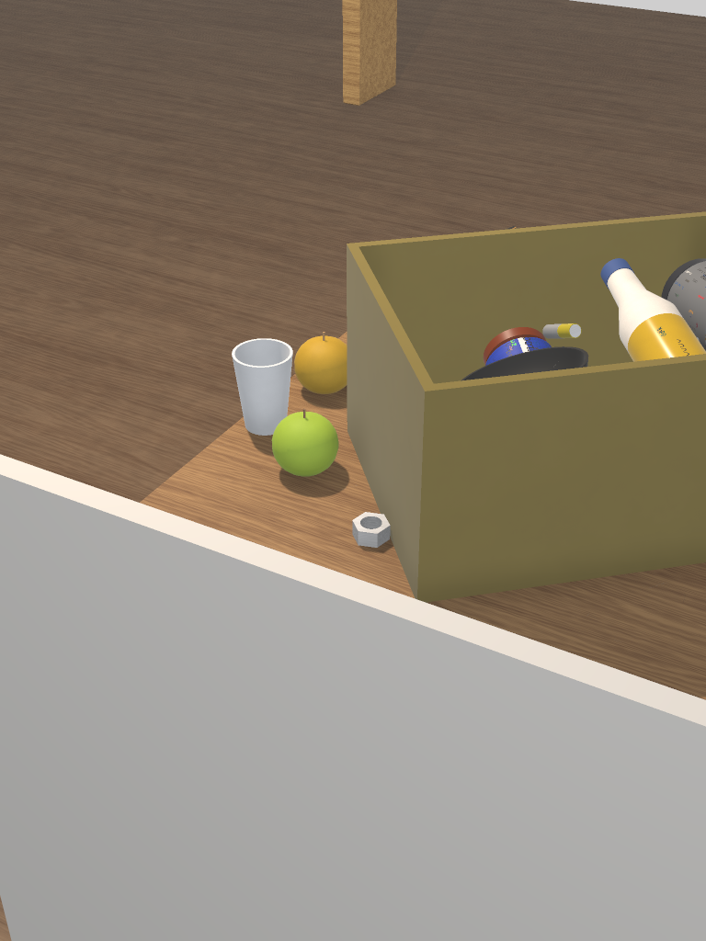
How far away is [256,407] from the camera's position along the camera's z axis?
1.32 m

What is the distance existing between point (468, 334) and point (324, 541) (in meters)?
0.29

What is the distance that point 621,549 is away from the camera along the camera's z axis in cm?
112.2

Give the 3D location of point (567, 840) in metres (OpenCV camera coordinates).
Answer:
(0.135, 0.233, 0.774)

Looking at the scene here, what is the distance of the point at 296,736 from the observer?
86.0cm

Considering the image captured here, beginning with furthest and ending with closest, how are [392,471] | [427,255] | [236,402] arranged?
[236,402] → [427,255] → [392,471]

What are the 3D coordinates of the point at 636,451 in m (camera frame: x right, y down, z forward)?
(0.245, -0.016, 1.063)

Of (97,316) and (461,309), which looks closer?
(461,309)

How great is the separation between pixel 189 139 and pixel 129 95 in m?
0.55

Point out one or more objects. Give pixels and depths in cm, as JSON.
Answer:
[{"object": "cup", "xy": [263, 382], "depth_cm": 129.6}, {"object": "nut", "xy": [370, 529], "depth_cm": 116.9}]

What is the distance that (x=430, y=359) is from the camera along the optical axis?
131.0 centimetres

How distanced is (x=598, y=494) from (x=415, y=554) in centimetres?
17.0

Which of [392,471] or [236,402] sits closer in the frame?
[392,471]

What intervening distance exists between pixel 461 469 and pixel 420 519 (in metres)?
0.06

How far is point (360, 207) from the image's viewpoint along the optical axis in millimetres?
3510

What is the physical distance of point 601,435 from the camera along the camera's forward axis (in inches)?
41.15

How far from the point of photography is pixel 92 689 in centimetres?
95.9

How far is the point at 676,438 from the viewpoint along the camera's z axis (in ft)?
3.49
